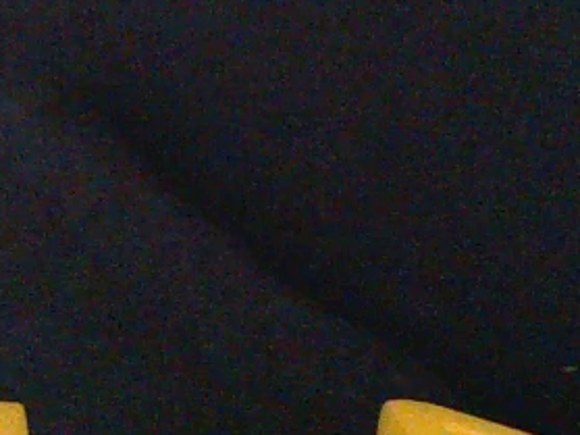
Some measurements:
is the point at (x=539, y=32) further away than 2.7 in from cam yes
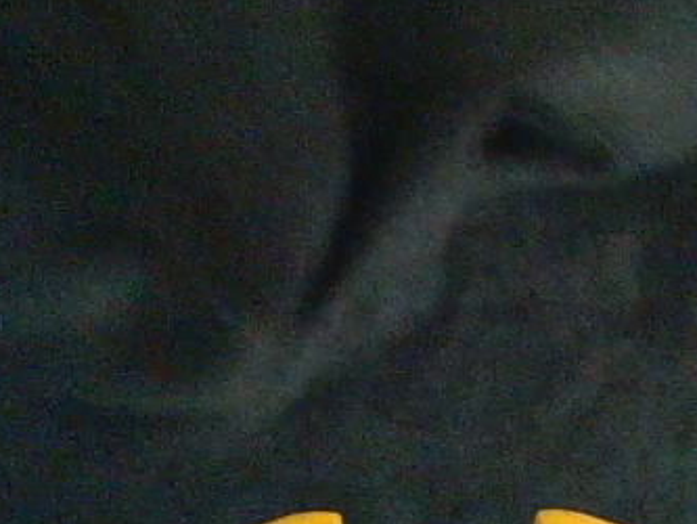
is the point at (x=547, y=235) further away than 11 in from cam no
